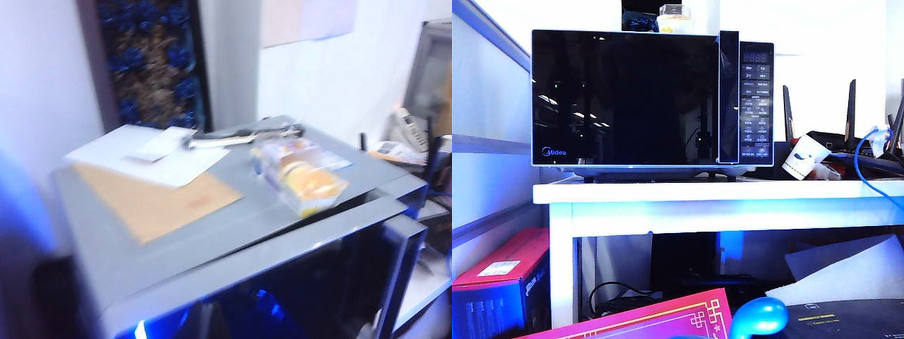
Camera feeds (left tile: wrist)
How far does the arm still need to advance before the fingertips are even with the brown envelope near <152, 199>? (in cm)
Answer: 31 cm
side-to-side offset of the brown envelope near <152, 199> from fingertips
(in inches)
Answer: Left 4 in
